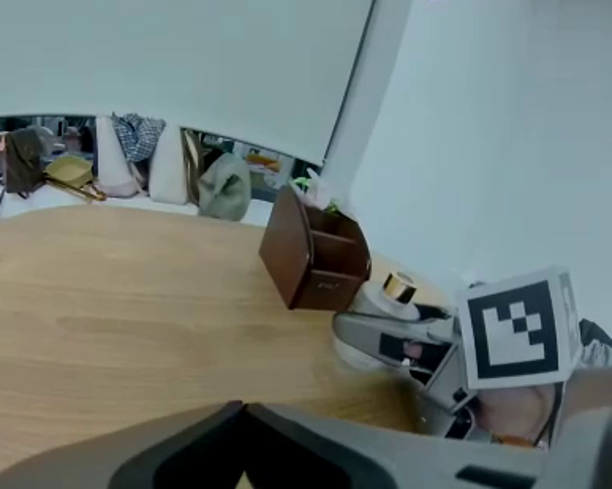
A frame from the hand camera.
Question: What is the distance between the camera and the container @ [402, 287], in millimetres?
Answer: roughly 228 millimetres

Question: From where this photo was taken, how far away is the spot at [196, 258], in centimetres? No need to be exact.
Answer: roughly 31 centimetres

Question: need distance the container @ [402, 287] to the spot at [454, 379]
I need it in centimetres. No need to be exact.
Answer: roughly 9 centimetres

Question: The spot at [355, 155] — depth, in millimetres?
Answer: roughly 966 millimetres

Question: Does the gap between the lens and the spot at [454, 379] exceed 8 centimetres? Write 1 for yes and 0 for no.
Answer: 1

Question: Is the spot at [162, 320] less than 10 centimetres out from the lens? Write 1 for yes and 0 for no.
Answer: 0

